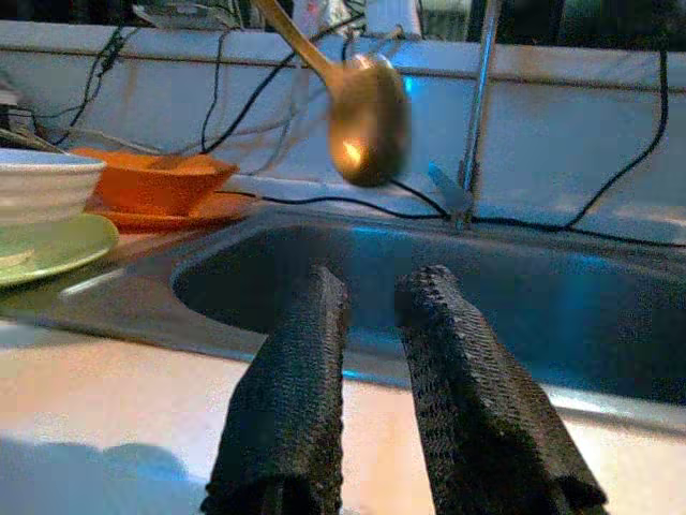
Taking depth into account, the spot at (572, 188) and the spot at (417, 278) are 559 mm apart.
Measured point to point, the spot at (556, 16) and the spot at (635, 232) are 304 mm apart.
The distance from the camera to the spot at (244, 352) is 199 mm.
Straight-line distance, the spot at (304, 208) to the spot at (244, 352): 403 mm.
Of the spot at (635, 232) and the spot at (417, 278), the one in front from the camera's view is the spot at (417, 278).
